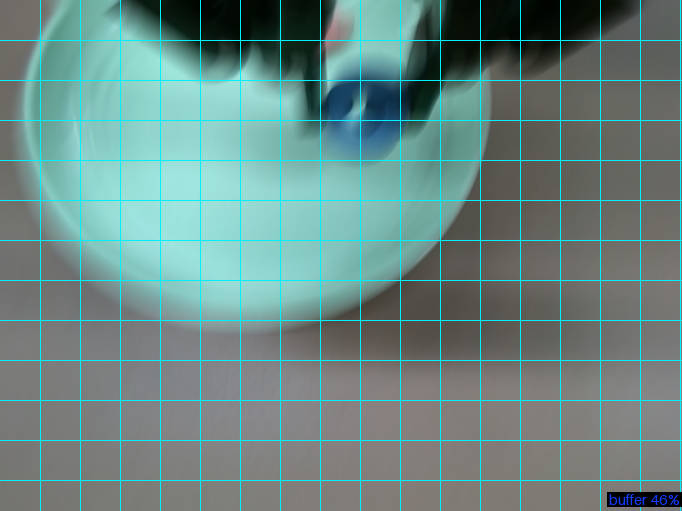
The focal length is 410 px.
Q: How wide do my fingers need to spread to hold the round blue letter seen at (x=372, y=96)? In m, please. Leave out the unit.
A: 0.030
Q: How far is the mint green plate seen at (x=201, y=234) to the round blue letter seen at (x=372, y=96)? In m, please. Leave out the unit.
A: 0.094
